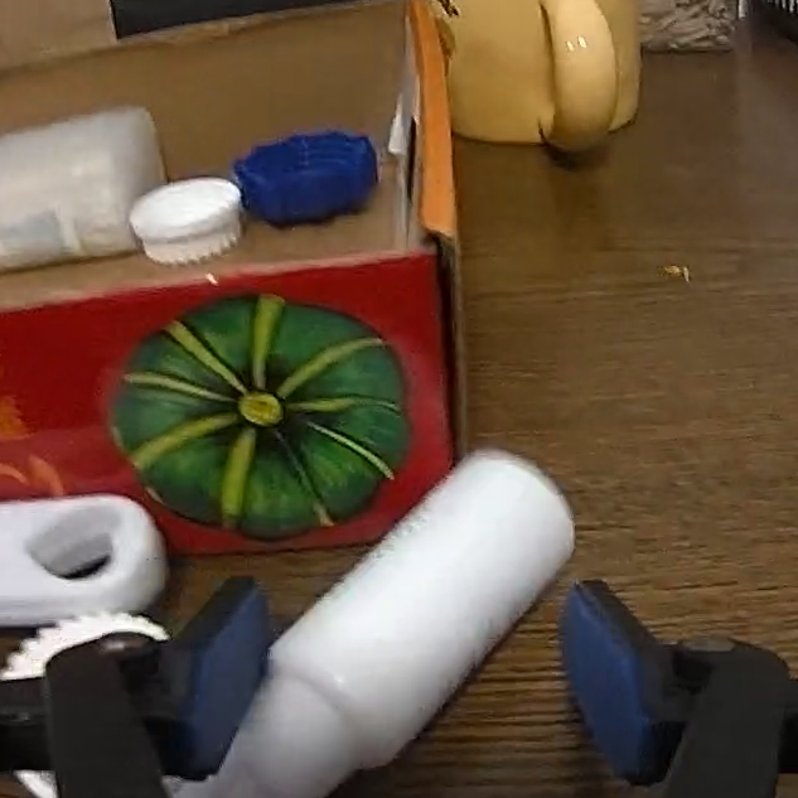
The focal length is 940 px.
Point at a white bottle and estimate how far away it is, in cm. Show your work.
Position in the image: (416, 629)
Edge pixels: (309, 609), (424, 728)
Span in pixels = √((424 − 309)² + (728 − 609)²) = 165 px
True span ≈ 2.8 cm
Distance = focal length × true span / span in pixels = 940 × 2.8 / 165 = 16.0 cm
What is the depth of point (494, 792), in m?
0.152
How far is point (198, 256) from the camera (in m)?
0.328
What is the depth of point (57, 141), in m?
0.341
